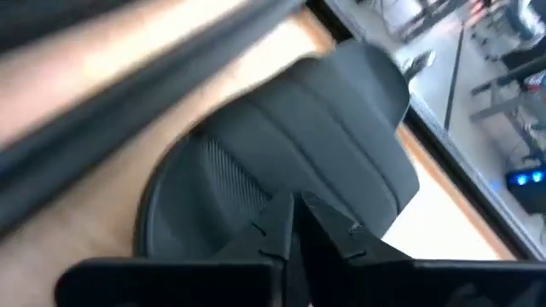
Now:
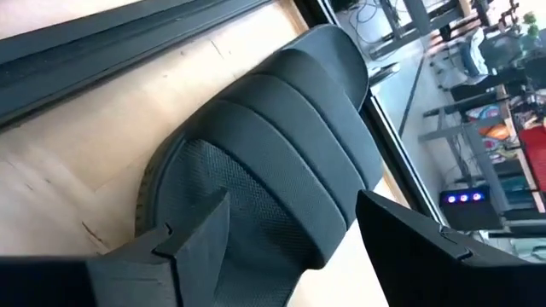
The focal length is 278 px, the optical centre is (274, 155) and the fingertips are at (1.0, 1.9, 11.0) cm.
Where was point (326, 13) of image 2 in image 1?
[350, 28]
